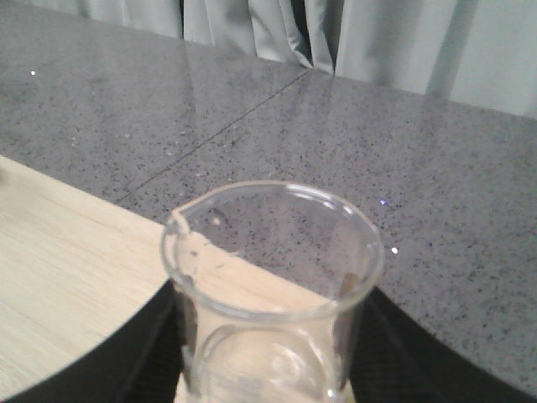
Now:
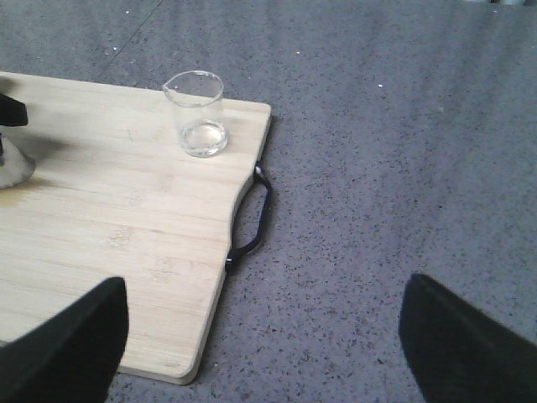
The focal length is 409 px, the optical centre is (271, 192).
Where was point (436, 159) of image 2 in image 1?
out of view
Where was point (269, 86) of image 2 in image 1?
[433, 279]
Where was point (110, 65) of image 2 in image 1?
[164, 172]
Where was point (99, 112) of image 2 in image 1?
[83, 272]
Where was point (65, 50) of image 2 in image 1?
[114, 137]
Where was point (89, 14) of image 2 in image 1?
[174, 95]
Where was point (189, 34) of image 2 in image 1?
[300, 147]
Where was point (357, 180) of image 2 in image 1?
out of view
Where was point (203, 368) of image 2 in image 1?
out of view
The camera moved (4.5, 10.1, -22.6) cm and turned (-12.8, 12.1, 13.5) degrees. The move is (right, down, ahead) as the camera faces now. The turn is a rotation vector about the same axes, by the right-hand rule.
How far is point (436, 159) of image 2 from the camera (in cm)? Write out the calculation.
In image 1: out of view, so can't triangulate
Depth ≈ 39.7 cm
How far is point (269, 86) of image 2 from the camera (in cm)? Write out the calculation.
In image 1: (433, 279)
Lens distortion: small
With the camera's turn undone = (433, 279) rotated by (12.8, -12.1, -13.5) degrees = (343, 157)
Parallax in x = 343 - 269 = 74 px
Pixels from centre = 343 - 271 = 72 px
Depth = (focal length × move right - pixels from centre × move ahead) / parallax = (409 × 4.5 - 72 × (-22.6)) / 74 = (1840.5 - (-1627.2)) / 74 = 3467.7 / 74 = 46.9 cm
